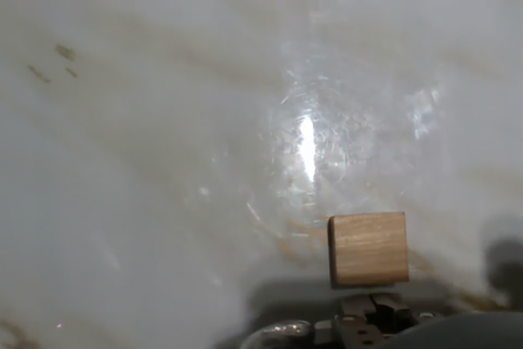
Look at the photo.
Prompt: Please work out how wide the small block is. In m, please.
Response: 0.033

